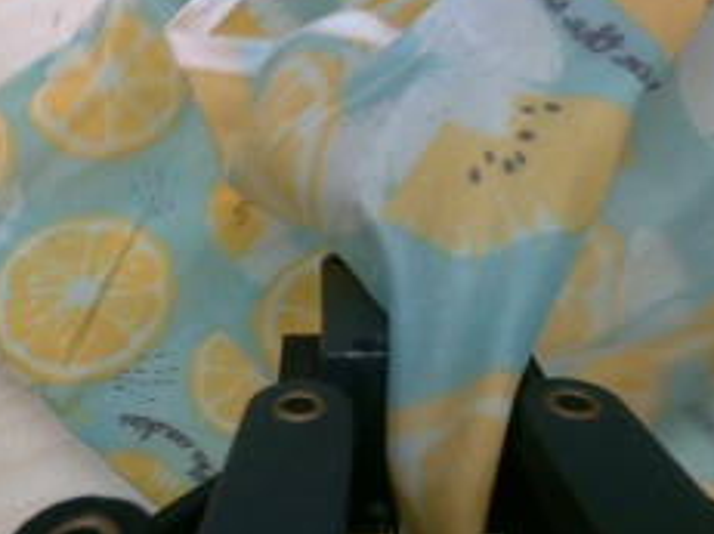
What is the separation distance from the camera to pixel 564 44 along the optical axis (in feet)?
0.30

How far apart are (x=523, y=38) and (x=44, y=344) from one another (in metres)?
0.17

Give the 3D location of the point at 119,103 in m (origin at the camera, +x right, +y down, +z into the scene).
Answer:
(-0.083, -0.057, 0.231)

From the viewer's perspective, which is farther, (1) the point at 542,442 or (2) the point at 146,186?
(2) the point at 146,186

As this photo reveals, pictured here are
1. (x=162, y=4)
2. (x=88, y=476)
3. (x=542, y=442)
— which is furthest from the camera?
(x=162, y=4)

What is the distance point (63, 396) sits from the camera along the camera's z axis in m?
0.20

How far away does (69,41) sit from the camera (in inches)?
9.82

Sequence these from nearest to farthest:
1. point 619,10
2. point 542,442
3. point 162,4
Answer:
1. point 542,442
2. point 619,10
3. point 162,4

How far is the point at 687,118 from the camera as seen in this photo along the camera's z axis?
0.563 ft

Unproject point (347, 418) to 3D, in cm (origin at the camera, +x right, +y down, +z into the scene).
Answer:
(-0.1, 1.6, 7.2)

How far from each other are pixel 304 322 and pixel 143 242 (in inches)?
2.34

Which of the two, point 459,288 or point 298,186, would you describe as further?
point 298,186

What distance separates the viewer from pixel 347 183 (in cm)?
9.2

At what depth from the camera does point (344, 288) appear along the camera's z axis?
96 millimetres

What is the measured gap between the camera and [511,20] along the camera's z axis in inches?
3.64

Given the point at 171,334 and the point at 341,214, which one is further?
the point at 171,334

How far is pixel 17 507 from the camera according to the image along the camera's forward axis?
190 millimetres

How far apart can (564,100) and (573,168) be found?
10mm

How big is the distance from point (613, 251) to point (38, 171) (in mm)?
184

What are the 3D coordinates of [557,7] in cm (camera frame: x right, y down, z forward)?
(2.8, -3.6, 9.3)

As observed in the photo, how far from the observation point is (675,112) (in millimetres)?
172

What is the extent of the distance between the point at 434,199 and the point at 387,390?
0.03m

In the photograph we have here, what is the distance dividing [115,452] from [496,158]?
15.1 centimetres
